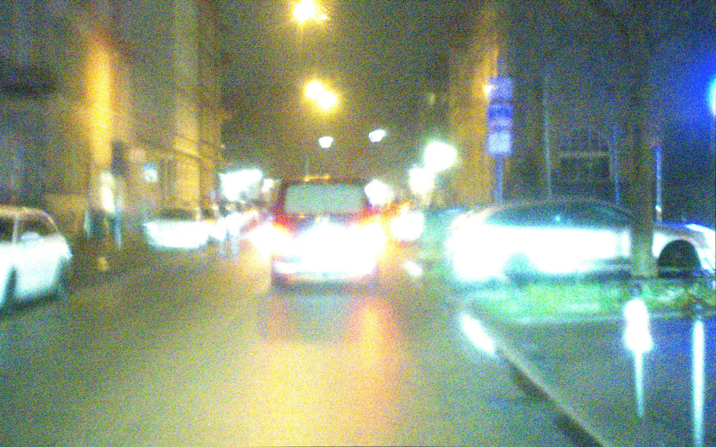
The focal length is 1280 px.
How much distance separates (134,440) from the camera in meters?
8.19

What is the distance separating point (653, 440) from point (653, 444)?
0.09 meters

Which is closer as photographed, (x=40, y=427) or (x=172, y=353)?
(x=40, y=427)

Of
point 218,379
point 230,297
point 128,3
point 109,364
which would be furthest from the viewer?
point 128,3

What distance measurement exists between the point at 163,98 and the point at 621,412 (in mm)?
55573

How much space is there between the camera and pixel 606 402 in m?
10.0

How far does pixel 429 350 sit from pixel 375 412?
3.82 metres

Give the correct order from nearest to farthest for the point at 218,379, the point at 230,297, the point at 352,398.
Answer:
the point at 352,398
the point at 218,379
the point at 230,297

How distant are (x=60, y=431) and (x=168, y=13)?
191ft

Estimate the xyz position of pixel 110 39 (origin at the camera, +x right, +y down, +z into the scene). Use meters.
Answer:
(-9.56, -6.97, 49.91)

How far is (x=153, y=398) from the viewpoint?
1001 centimetres

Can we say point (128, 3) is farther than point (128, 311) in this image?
Yes

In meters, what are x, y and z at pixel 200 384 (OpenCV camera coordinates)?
(-1.32, 1.39, 10.83)

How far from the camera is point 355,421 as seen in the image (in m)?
9.26

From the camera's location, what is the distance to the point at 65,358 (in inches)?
505

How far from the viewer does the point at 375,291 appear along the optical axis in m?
20.8

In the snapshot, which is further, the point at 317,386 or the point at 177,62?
the point at 177,62

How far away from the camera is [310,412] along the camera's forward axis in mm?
9389

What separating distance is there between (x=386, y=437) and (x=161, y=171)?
163ft

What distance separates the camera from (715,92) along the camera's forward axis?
42112 millimetres

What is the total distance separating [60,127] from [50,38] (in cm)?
284

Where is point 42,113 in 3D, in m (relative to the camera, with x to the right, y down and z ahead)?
(-8.86, -2.98, 36.19)

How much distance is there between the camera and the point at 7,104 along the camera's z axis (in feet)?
114
